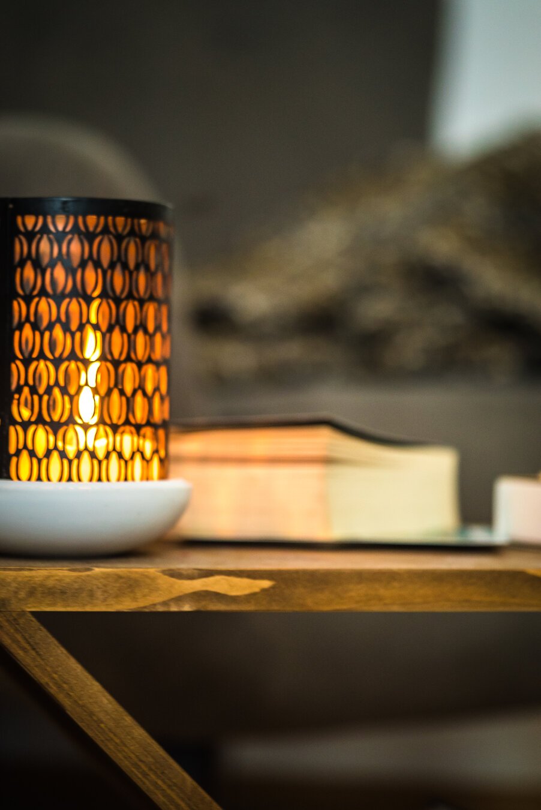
The distance from the camera to the blurred book at 312,482 is 679 millimetres.
The distance from the camera to the surface at 309,529 is 680 millimetres.
The distance of the surface at 309,529 from the blurred book at 312,482 is about 24 millimetres.
The estimated depth of the surface at 48,292 from the camera is 611 millimetres.
From where the picture was taken, the surface at 99,265 is about 614 millimetres away.
Relative to the camera, the surface at 39,327 sits at a depth of 611 millimetres.
